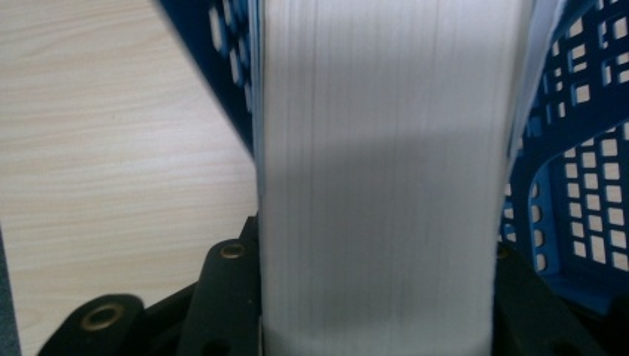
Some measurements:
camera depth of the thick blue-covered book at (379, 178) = 6 cm.
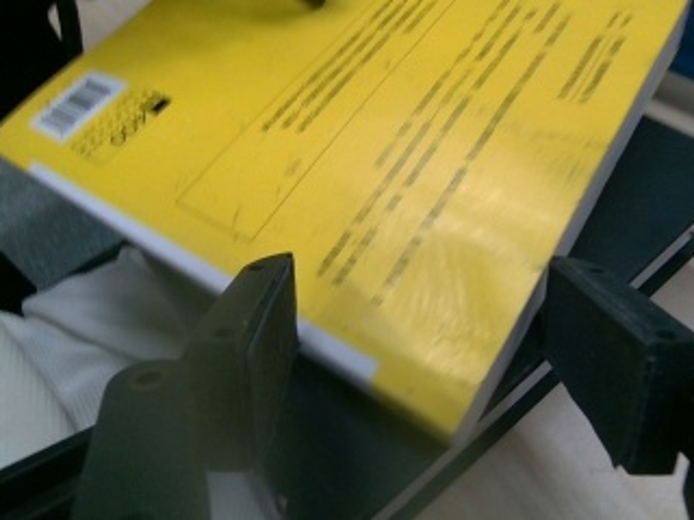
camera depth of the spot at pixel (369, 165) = 14 cm.
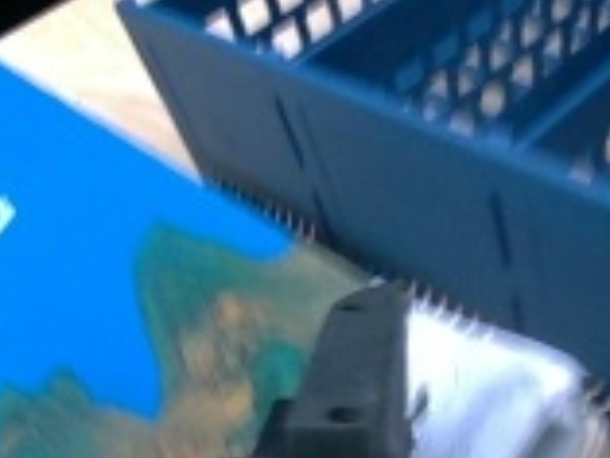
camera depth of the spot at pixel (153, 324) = 17 cm.
